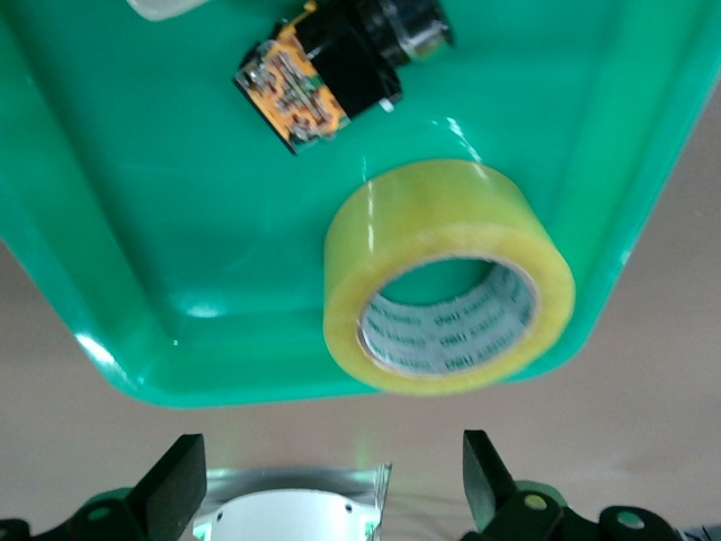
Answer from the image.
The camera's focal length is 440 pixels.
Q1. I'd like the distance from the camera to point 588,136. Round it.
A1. Around 0.19 m.

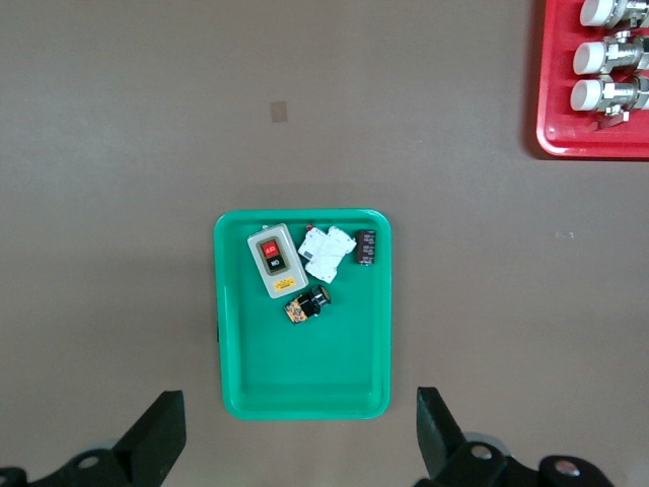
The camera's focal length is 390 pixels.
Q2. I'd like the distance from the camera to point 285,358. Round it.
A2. Around 0.64 m.

